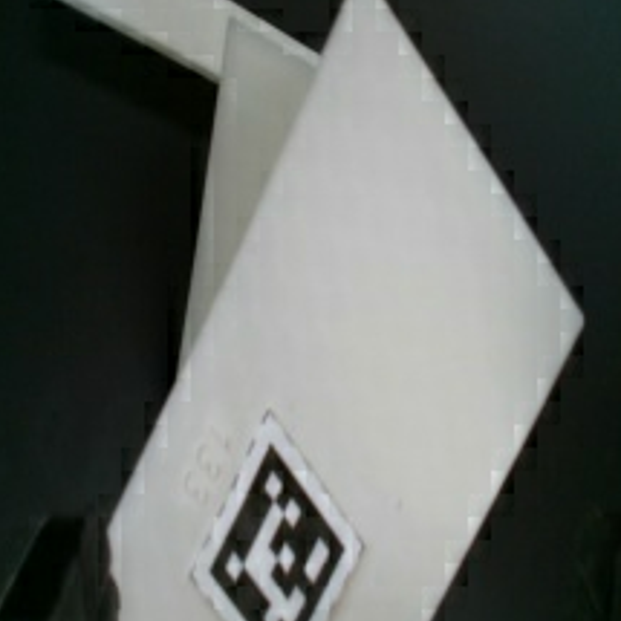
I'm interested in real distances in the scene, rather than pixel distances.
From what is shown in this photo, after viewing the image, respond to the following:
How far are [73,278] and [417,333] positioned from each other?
0.206 meters

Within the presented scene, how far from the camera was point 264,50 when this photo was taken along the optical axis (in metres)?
0.120

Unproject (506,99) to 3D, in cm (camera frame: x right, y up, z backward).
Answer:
(11.7, 7.0, -27.1)

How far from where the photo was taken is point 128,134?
0.777ft

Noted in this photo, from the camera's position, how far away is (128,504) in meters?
0.094

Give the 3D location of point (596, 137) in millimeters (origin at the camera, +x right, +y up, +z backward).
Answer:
(178, 61, -285)

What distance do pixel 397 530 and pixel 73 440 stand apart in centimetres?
21.0

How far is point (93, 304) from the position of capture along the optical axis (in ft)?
0.794

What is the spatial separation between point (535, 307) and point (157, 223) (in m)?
0.199

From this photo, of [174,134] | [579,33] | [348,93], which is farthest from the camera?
[579,33]

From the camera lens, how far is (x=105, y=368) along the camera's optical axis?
9.71 inches

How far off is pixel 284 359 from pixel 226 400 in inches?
0.50

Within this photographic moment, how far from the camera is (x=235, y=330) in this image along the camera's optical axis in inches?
3.60

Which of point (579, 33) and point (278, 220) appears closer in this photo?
point (278, 220)

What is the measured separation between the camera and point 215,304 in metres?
0.091

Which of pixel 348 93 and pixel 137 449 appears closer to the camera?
pixel 348 93

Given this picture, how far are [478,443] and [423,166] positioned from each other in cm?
3.5

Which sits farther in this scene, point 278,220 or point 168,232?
point 168,232

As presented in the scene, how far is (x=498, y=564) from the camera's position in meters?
0.306

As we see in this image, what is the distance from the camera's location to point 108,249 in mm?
240

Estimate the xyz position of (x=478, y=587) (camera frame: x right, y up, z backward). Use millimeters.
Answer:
(111, -104, -305)

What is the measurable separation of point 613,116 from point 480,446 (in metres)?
0.258

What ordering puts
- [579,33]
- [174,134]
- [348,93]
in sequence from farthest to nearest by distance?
[579,33]
[174,134]
[348,93]
